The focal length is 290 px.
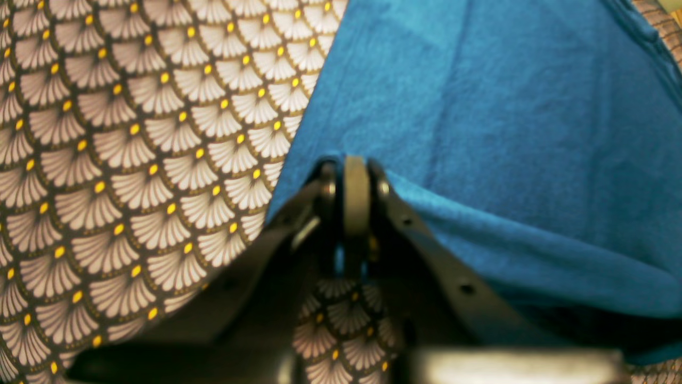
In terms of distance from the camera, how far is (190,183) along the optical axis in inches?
7.43

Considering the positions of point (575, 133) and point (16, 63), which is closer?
point (16, 63)

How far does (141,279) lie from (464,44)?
33.7 cm

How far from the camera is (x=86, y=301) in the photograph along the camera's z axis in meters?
0.159

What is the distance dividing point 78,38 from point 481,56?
0.334 metres

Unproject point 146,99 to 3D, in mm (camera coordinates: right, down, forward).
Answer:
(-130, -62, 187)

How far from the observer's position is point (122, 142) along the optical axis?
17.8cm

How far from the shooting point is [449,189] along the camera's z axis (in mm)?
255

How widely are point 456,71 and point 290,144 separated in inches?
7.12

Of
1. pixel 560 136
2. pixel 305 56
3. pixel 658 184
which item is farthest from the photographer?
pixel 658 184

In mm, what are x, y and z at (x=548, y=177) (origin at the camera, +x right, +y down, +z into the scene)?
(211, -18, 301)

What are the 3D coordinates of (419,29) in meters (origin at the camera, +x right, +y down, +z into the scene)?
(0.070, -0.158, 0.275)

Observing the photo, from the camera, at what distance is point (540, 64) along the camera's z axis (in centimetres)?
32.7

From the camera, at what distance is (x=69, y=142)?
16.9cm

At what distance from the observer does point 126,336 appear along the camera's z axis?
6.41 inches

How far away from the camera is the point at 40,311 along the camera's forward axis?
15.2 centimetres

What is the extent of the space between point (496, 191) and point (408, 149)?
0.329 feet

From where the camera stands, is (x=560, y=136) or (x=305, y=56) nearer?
(x=305, y=56)

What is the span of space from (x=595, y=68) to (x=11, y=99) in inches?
22.13

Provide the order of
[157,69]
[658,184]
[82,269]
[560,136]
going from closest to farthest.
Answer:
1. [82,269]
2. [157,69]
3. [560,136]
4. [658,184]

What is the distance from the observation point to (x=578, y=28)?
0.368 metres

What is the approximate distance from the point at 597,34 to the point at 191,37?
1.604ft
